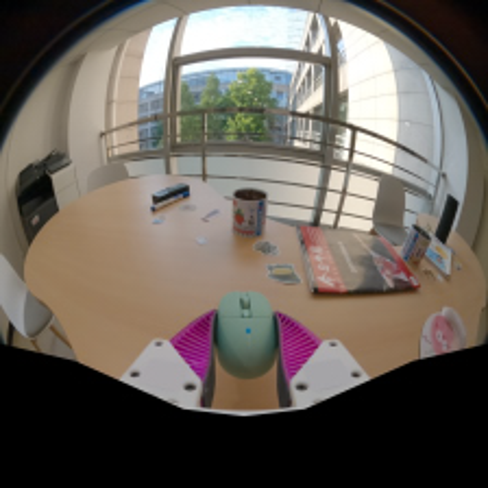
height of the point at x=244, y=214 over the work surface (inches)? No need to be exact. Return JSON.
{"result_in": 2}
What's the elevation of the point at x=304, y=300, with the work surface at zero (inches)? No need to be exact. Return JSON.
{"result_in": 0}
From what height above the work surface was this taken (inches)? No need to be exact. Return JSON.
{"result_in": 9}
